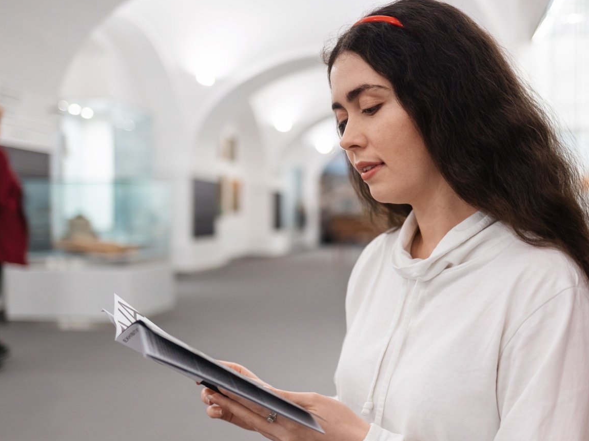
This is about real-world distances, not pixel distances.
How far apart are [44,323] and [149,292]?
1242 millimetres

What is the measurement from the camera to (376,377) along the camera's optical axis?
1.32 meters

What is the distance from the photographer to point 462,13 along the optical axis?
127 cm

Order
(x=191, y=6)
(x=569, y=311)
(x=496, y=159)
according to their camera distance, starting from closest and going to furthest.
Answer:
(x=569, y=311)
(x=496, y=159)
(x=191, y=6)

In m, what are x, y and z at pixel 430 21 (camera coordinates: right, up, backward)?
(0.29, 0.42, -1.23)

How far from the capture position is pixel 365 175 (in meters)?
1.29

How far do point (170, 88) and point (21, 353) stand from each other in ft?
27.9

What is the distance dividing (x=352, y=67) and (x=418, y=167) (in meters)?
0.26

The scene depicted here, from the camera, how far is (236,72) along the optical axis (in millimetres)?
13547

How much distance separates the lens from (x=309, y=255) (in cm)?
2051

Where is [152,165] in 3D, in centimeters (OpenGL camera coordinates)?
(-317, 123, -1357)

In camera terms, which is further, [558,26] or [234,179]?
[234,179]

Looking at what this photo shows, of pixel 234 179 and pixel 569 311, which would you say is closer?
pixel 569 311

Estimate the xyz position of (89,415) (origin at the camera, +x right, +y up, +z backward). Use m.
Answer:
(-1.33, -1.27, -3.96)

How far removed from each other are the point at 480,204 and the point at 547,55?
4652 mm

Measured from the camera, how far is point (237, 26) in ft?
41.5

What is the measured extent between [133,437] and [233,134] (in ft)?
50.7

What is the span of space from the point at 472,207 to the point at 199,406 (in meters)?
3.29

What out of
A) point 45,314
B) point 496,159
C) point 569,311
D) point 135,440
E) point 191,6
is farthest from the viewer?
point 191,6

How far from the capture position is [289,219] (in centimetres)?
2399

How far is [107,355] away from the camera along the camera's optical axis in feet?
18.3

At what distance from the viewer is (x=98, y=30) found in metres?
11.8

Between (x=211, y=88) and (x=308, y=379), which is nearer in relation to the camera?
(x=308, y=379)
